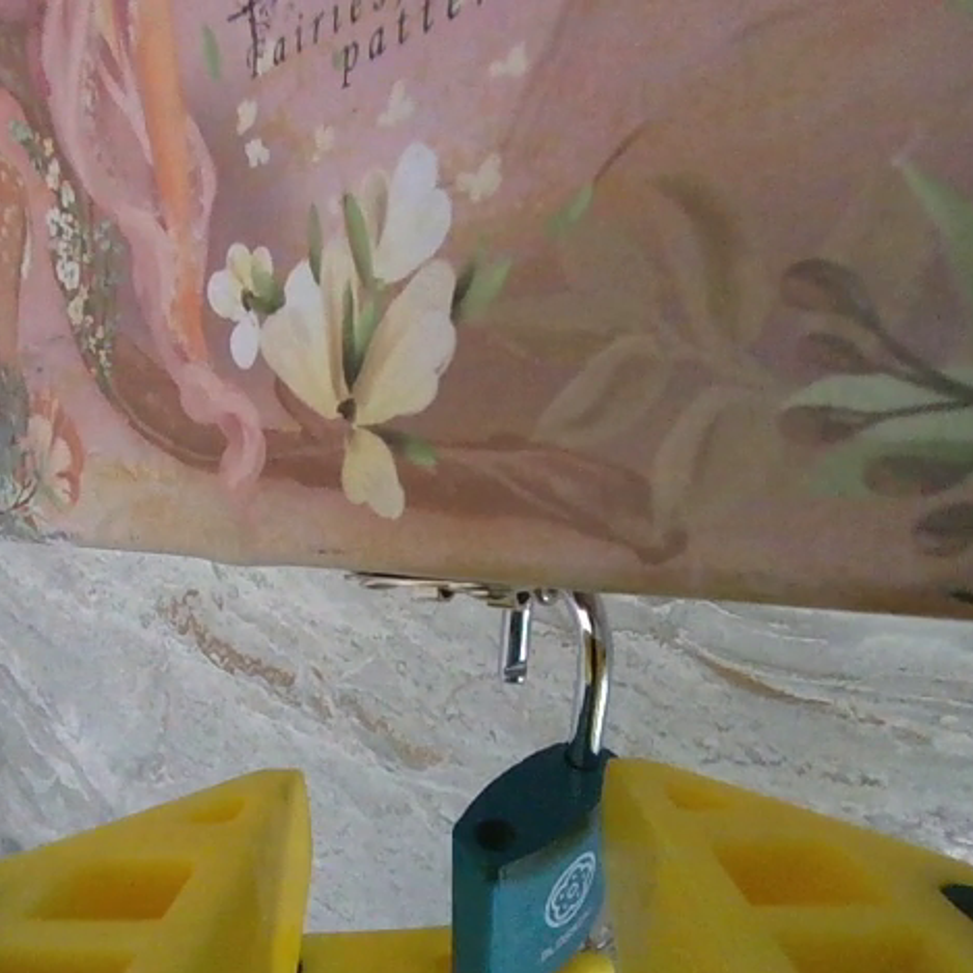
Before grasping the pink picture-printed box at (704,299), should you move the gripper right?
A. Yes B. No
A. Yes
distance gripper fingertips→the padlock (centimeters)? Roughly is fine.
1 centimeter
